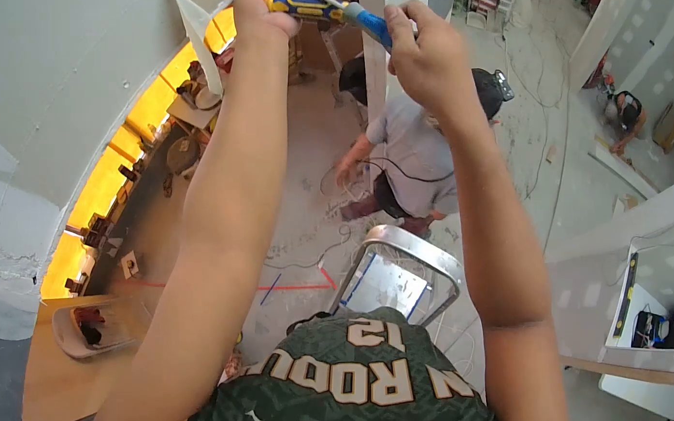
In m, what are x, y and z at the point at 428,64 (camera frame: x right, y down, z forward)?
(0.078, -0.123, 0.220)

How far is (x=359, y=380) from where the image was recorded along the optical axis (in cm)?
27.0

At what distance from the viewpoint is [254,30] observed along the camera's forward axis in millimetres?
279

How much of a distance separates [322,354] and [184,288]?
17.4cm

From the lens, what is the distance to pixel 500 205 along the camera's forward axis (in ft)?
0.802

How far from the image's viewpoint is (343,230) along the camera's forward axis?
8.357 ft

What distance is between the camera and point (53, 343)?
147.8 centimetres

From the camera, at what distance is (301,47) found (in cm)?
303.7

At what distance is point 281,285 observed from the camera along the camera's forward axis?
2.471m

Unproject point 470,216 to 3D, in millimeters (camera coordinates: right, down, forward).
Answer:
(132, 5, 272)

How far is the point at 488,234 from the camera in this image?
259 mm

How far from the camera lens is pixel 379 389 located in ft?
0.839

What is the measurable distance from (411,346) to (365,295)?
0.785 meters

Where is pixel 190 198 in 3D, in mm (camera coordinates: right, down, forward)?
(-146, -13, 272)
